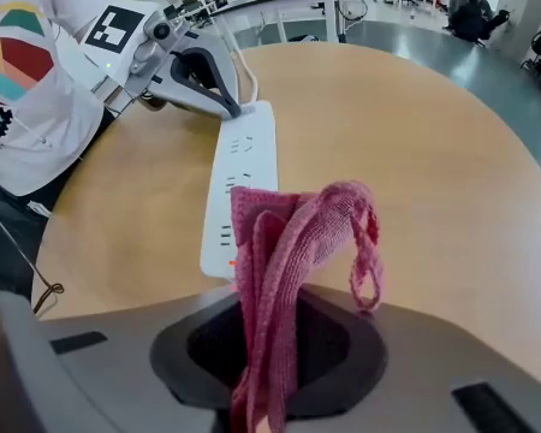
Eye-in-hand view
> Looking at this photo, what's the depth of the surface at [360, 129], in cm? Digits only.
17.3
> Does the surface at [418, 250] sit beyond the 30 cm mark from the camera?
No
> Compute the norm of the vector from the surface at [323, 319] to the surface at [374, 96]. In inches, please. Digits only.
9.9
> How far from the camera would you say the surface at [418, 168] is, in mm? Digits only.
145
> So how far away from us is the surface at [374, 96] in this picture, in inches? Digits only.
7.3
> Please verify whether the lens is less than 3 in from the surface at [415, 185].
No
